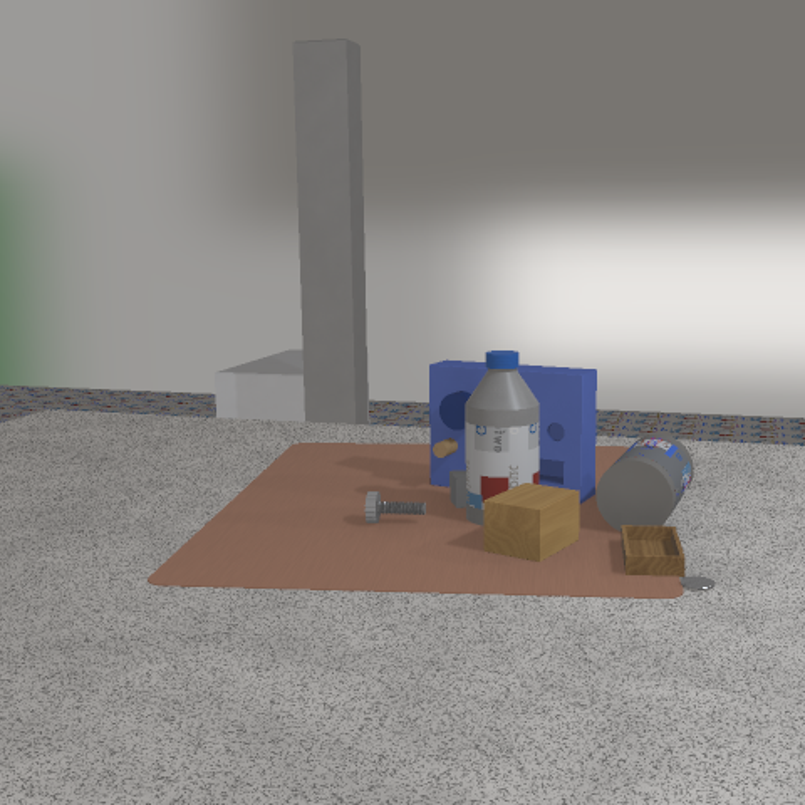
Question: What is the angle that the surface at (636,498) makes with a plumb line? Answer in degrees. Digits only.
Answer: 0

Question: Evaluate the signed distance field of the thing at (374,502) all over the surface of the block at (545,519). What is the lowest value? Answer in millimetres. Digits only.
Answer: 84

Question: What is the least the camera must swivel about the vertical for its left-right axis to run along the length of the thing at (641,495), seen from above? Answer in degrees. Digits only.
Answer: 66

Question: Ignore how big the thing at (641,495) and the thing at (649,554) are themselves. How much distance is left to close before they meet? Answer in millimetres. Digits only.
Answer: 14

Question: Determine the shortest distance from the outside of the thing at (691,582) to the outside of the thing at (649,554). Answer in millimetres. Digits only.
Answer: 5

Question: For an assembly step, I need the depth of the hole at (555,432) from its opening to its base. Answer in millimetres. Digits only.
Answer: 7

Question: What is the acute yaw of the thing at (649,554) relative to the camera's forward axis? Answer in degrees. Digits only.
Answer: 9

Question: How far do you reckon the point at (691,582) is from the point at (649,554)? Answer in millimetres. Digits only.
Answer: 67

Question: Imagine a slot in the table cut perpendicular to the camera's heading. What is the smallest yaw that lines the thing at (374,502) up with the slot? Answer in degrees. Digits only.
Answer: 8

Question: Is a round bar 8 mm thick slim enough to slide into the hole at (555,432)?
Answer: yes

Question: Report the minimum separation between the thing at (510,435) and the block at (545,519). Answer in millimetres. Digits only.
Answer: 14

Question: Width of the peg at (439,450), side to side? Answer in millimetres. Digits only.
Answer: 16

